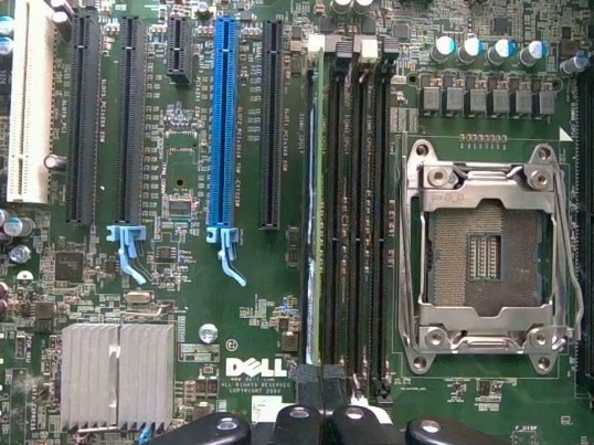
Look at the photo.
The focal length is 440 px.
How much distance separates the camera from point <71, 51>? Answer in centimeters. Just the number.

18.9

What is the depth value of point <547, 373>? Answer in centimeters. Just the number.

19.4

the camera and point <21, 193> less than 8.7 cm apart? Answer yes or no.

No

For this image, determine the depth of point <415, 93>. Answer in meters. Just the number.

0.196

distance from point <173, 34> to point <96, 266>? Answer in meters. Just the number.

0.106

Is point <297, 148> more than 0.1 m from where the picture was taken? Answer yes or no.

Yes

